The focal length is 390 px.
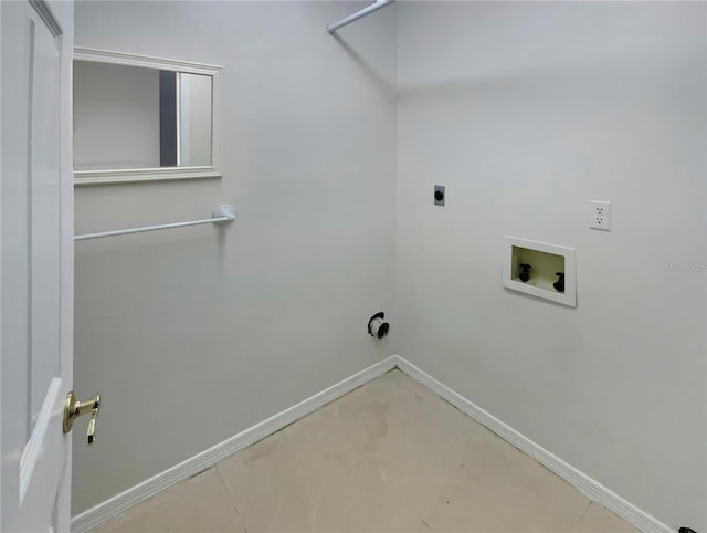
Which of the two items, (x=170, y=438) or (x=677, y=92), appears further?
(x=170, y=438)

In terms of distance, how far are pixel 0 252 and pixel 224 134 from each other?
4.35 feet

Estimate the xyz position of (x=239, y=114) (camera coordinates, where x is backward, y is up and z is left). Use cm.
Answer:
(-163, 63, 47)

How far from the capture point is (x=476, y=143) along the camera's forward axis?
1.87 metres

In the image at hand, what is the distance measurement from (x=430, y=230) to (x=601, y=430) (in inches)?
47.0

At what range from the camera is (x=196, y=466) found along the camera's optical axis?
5.78ft

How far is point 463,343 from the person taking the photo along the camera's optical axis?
2123 mm

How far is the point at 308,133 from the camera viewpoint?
1.87 m

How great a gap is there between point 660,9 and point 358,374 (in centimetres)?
209

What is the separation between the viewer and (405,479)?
1736mm

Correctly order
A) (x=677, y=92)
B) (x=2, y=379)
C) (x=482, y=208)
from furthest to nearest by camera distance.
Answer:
(x=482, y=208) > (x=677, y=92) > (x=2, y=379)

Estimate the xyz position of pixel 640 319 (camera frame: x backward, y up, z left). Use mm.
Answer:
(-1431, -191, -1042)

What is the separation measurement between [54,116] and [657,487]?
211 cm

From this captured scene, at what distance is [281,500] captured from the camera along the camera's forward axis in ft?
5.37

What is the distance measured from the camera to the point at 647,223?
1.37m

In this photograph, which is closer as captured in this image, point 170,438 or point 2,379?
point 2,379

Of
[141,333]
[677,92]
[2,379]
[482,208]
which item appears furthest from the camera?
[482,208]

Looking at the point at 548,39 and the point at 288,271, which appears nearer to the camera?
the point at 548,39

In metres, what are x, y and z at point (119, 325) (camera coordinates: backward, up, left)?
(-1.47, -0.22, 0.87)

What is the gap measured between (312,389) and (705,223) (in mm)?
1818

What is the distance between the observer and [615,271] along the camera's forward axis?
1.47 metres

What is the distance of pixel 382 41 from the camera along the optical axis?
6.93 feet

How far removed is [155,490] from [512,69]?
235 cm
